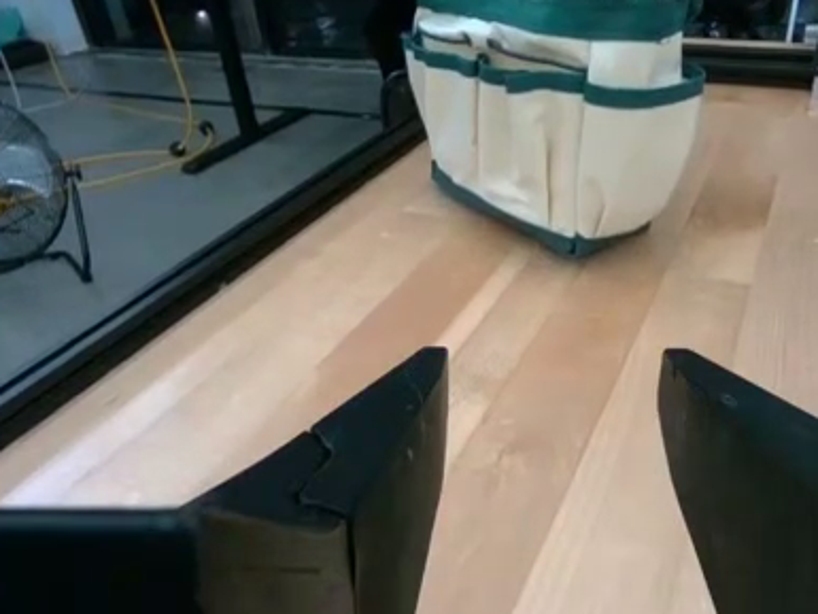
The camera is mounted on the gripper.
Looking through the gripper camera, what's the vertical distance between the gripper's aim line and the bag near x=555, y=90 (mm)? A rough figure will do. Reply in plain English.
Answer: In the gripper's own frame, the bag near x=555, y=90's up/down displacement from the approach line is 16 millimeters up.
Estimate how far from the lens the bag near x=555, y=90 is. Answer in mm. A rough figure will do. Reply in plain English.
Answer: Relative to the camera, the bag near x=555, y=90 sits at a depth of 353 millimeters.
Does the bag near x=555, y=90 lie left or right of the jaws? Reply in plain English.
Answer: Compared with the jaws, the bag near x=555, y=90 is off to the right.
